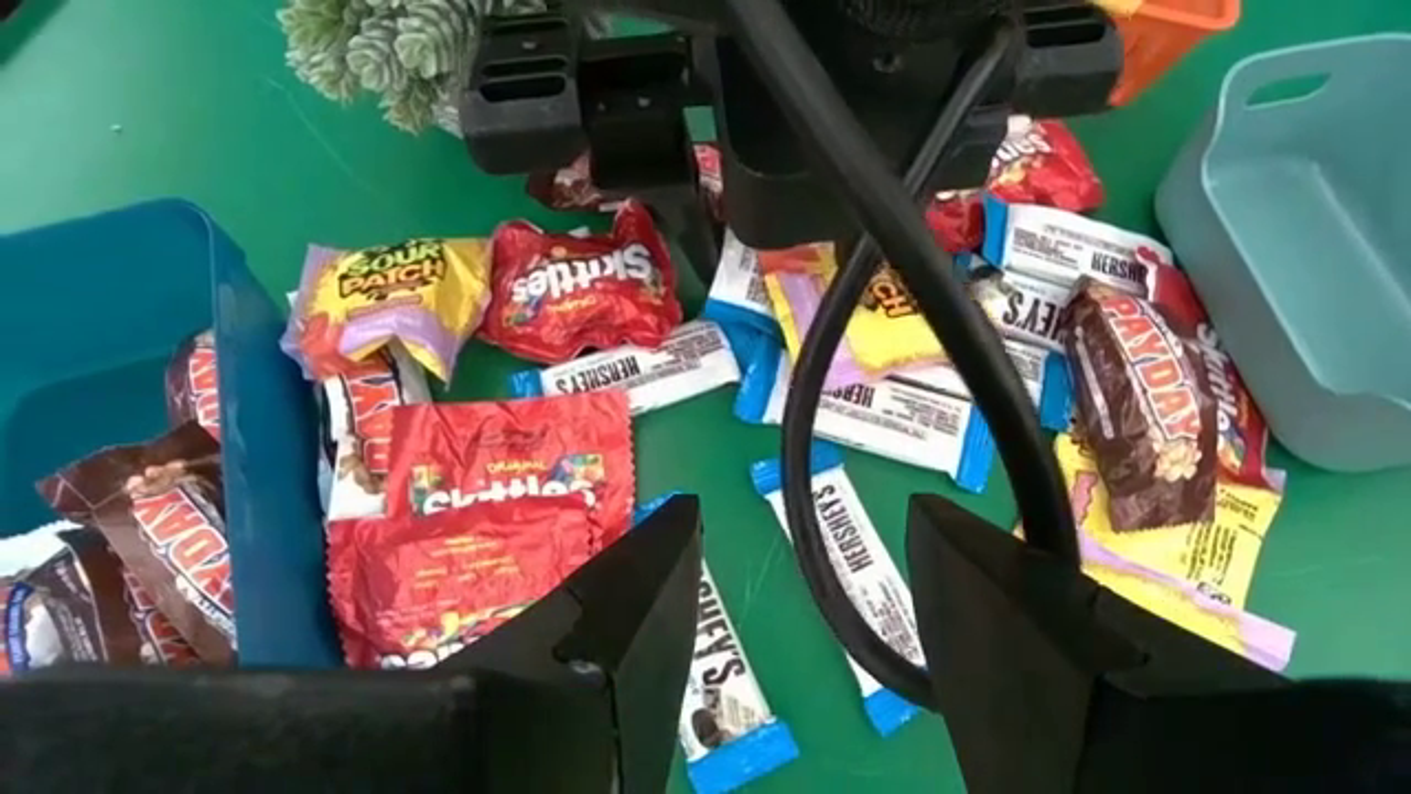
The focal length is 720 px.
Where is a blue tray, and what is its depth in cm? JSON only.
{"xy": [1286, 188], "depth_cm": 30.7}
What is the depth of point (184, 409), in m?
0.24
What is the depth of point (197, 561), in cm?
20.9
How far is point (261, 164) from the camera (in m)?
0.31
